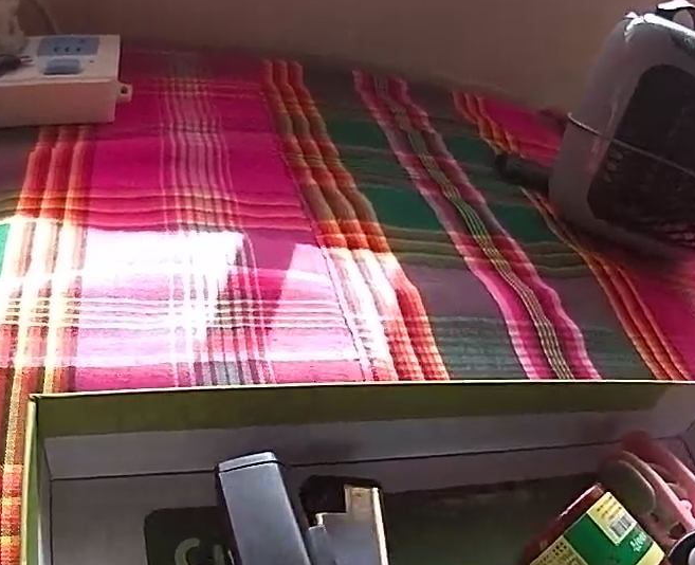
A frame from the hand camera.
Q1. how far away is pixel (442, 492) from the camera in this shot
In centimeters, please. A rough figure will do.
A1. 19 centimetres.

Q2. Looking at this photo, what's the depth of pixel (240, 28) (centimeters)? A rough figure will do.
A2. 43 centimetres.

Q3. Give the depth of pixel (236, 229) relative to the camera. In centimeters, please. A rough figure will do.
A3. 27 centimetres.

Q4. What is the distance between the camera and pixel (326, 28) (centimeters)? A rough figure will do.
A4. 44 centimetres.

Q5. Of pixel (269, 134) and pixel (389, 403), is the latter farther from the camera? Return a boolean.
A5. False

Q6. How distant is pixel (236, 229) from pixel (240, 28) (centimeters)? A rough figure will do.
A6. 22 centimetres.

